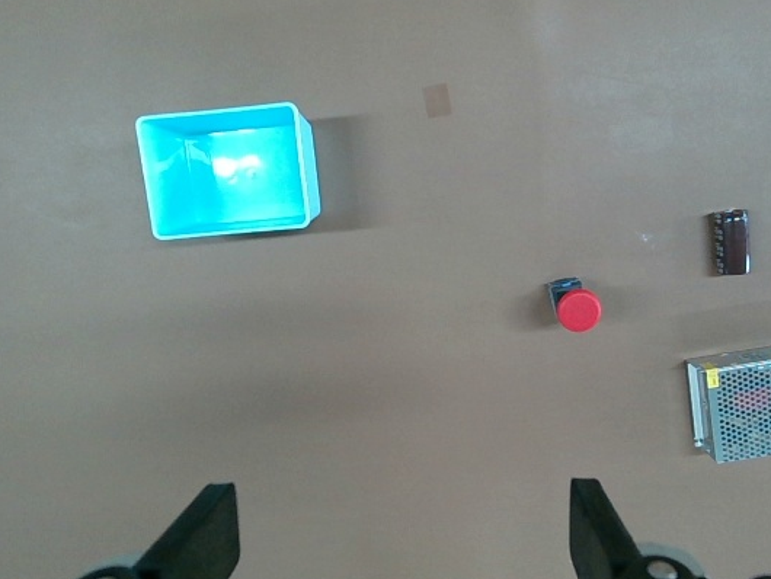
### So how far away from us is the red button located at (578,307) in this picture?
About 0.498 m.

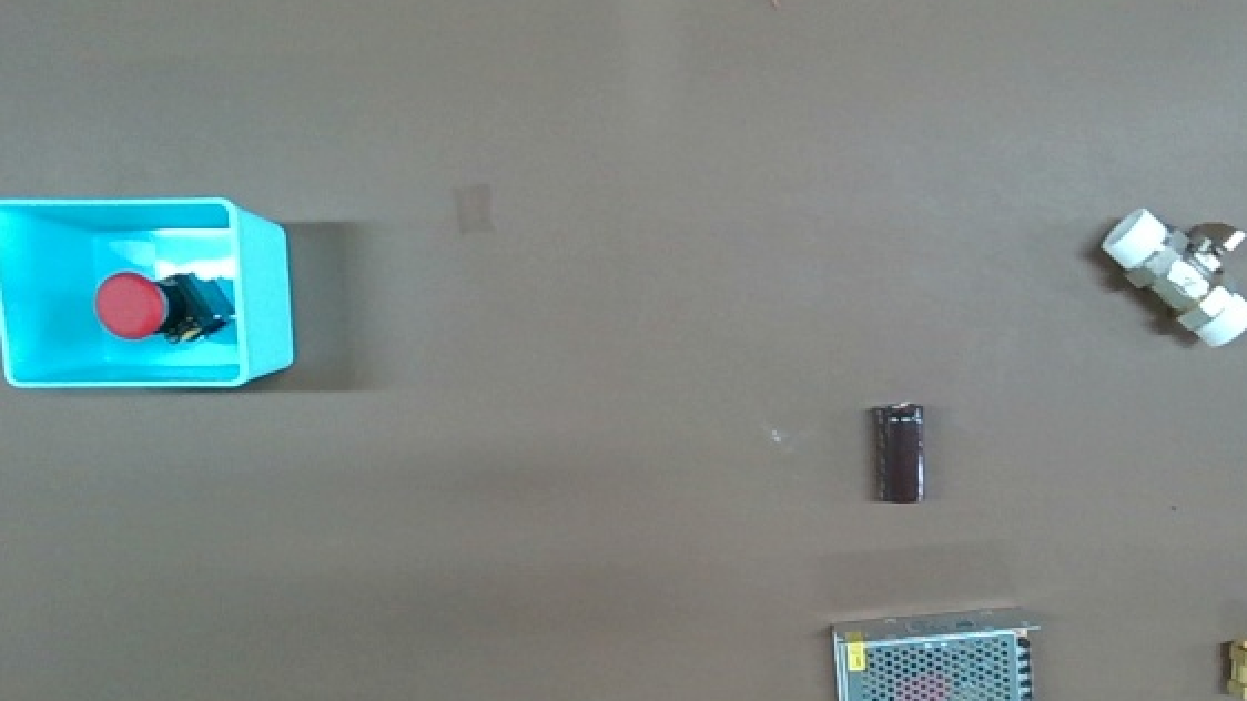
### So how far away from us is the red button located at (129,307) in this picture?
About 0.486 m.

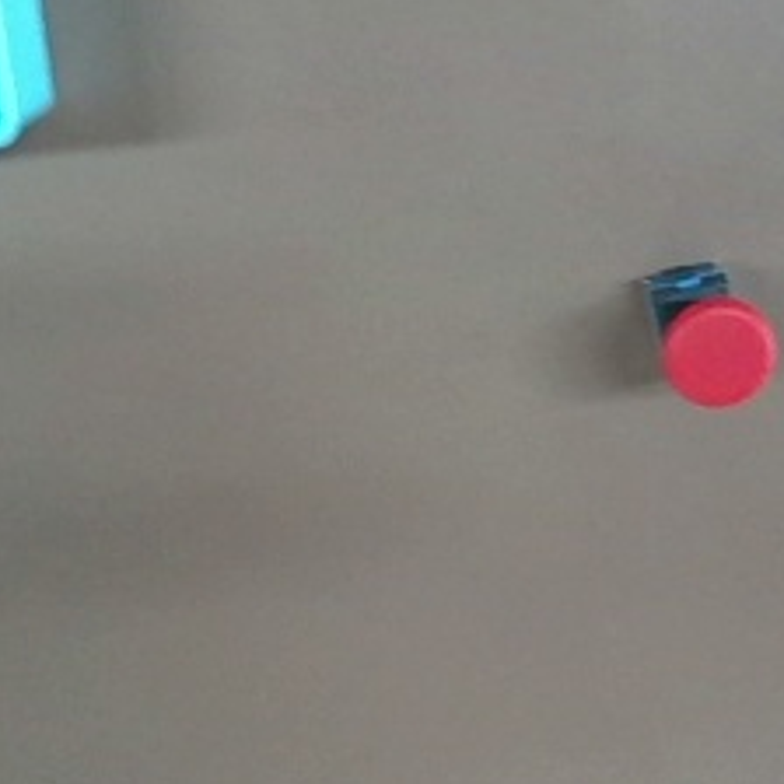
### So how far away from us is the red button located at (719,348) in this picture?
About 0.464 m.

